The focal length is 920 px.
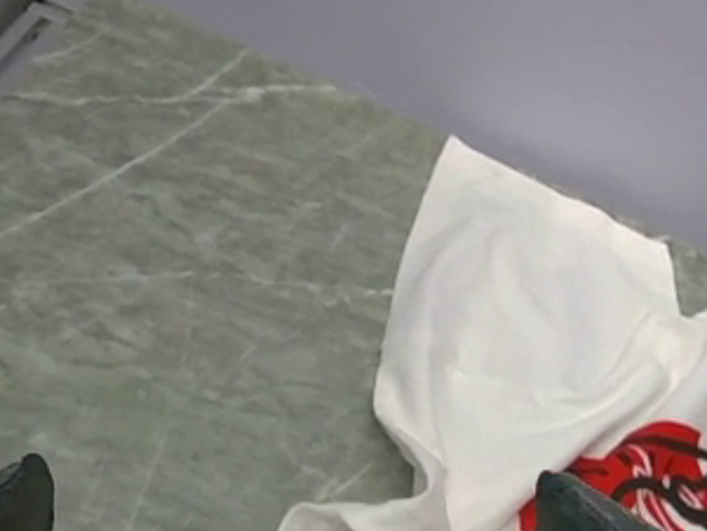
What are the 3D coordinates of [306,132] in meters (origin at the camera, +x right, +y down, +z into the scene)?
(-0.032, -0.089, 0.639)

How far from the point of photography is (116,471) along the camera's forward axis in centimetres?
44.1

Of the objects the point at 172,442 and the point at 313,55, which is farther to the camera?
the point at 313,55

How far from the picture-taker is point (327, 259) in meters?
0.57

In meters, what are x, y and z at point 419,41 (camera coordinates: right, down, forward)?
(0.044, -0.150, 0.647)

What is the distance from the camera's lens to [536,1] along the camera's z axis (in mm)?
608

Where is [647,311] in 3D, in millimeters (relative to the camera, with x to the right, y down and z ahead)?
(197, 31, 624)

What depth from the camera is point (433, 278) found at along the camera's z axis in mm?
586

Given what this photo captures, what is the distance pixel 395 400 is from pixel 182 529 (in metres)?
0.14

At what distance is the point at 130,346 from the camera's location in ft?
1.60

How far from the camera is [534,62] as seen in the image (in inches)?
25.01

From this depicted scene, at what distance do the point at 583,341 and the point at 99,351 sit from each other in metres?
0.30

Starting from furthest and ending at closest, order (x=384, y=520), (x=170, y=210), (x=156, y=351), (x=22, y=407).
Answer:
(x=170, y=210), (x=156, y=351), (x=22, y=407), (x=384, y=520)

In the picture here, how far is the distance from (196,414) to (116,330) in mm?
65

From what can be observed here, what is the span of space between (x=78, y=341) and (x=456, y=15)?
1.076 feet

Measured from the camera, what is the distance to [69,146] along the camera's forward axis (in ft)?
1.86

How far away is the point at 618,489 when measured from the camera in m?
0.51

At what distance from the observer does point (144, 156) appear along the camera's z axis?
581 mm

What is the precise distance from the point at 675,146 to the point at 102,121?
1.253ft

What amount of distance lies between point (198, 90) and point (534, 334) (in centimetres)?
27.6

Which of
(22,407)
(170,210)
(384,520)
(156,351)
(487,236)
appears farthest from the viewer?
(487,236)

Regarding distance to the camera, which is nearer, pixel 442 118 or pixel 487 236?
pixel 487 236

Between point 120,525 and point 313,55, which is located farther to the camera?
point 313,55
